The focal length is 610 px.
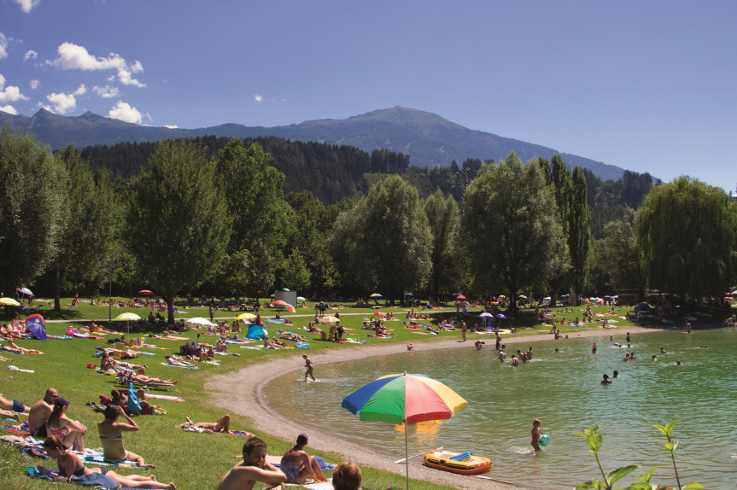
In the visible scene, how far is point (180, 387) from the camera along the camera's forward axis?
81.6 ft

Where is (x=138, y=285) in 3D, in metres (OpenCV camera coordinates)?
(-23.56, 4.21, 65.91)

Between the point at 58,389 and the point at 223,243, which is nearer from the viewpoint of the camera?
the point at 58,389

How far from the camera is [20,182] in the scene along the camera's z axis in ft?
127

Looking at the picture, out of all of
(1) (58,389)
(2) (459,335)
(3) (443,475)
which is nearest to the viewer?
(3) (443,475)

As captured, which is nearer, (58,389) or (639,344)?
(58,389)

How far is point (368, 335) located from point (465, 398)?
19.4 m

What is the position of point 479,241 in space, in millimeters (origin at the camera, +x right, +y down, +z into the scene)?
(10649, -371, 57730)

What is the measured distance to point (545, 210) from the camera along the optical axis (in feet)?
187

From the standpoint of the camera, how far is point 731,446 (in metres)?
17.5

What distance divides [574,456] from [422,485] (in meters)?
5.76

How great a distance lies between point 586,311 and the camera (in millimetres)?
60192

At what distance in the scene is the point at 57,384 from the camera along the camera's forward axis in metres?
20.9

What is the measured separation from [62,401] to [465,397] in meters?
18.8

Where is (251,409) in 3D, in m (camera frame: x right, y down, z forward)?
(-4.28, 6.09, 23.15)

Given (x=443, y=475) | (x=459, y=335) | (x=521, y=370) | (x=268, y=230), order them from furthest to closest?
(x=268, y=230), (x=459, y=335), (x=521, y=370), (x=443, y=475)

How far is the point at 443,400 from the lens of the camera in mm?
10994

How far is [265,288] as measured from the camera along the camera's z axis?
196 feet

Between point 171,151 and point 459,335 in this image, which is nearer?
point 171,151

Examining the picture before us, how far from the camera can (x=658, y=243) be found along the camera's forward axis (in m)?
57.9

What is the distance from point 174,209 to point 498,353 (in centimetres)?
2297

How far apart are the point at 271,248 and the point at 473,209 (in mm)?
19711

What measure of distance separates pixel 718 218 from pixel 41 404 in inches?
2388
